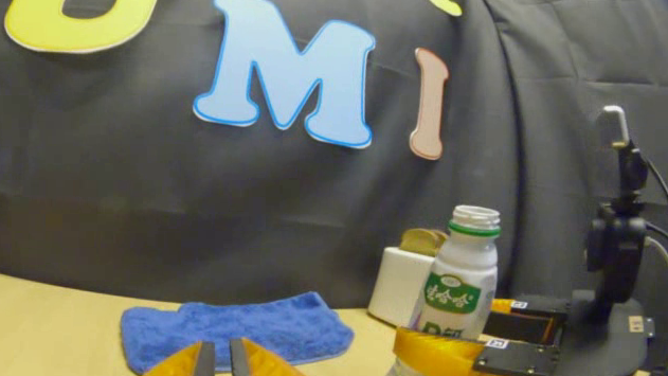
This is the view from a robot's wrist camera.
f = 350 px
[request] Of the two, the spot at 273,67 and the spot at 213,329, which one is farther back? Answer in a sentence.
[reply] The spot at 273,67 sits farther back.
[request] Would the spot at 39,158 be more than 20 cm from the camera in this shot?
[reply] Yes
[request] Between the spot at 89,105 and the spot at 231,91, which is further from where the shot was taken? Tell me briefly.
[reply] Looks like the spot at 231,91.
[request] Along the viewing direction, how far away is the spot at 412,157? Tell me briefly.
[reply] 79.9 cm, roughly.
[request] Looking at this photo, what's the depth of the spot at 150,74? Answer in a sentence.
[reply] The spot at 150,74 sits about 48.8 cm away.
